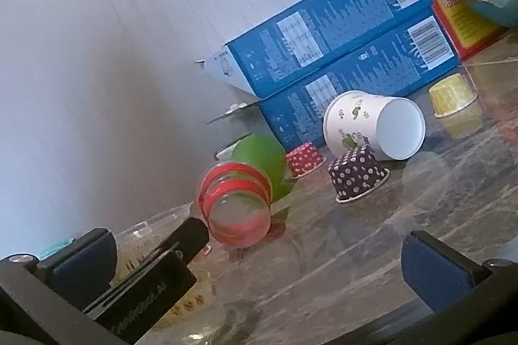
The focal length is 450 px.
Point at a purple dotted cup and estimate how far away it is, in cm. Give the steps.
Location: (359, 173)
Edge pixels: (333, 186), (377, 162)
Apparent span = sqrt((377 - 333)^2 + (186 - 162)^2) = 50 px
Real span: about 4.0 cm
Distance = focal length * real span / apparent span = 450 * 4.0 / 50 = 36.0 cm
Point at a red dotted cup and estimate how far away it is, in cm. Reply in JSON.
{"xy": [305, 158], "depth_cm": 54.8}
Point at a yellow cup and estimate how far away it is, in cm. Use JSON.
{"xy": [451, 94], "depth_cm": 41.0}
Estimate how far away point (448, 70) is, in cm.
65.0
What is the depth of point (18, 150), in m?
0.984
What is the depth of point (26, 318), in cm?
6.6
